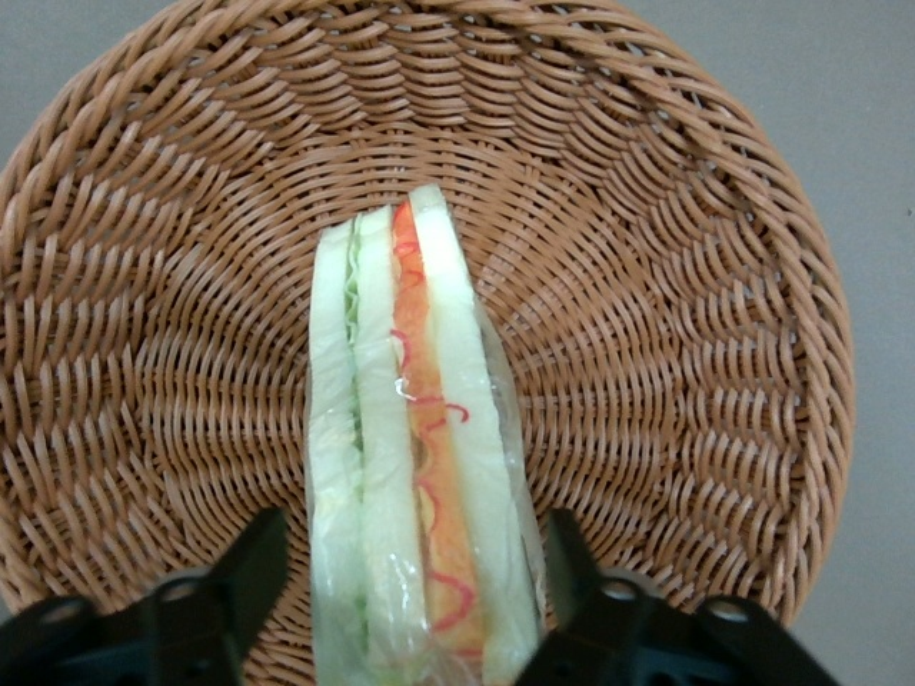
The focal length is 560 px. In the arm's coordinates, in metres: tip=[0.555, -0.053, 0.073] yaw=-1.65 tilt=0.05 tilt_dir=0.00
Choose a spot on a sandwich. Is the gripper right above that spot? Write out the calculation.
Sandwich: at (415, 472)
Where the gripper would land: (420, 527)
Error right in the picture ≈ 0.002 m
Error up in the picture ≈ 0.028 m
Picture right, in the arm's axes = (cos(yaw), sin(yaw)) = (cos(-1.65), sin(-1.65)) = (-0.079, -0.997)
Picture up, in the arm's axes = (-sin(yaw), cos(yaw)) = (0.997, -0.079)
Move = error right × picture right + error up × picture up = 0.002 × (-0.079, -0.997) + 0.028 × (0.997, -0.079) = (0.028, -0.004) m
Target = tip + move = (0.555, -0.053) + (0.028, -0.004) = (0.583, -0.057) m
Distance to move = √(0.028² + (-0.004)²) = 0.028 m
Lined up (within 0.02 m)? 0.028 ≥ 0.02, so no
